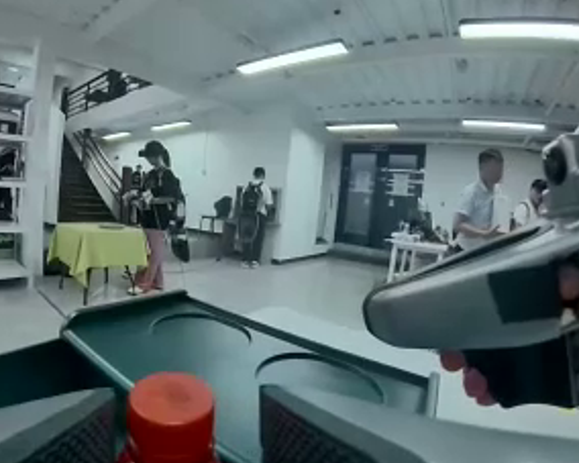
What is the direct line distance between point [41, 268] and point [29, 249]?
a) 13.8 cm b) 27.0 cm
b)
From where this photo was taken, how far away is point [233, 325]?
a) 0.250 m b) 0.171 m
a)
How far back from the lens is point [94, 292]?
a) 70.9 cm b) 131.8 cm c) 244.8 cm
c)
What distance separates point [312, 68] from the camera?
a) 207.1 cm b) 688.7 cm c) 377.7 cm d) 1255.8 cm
c)
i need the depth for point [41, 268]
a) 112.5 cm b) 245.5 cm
b)
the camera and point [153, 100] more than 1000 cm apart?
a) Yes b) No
b)
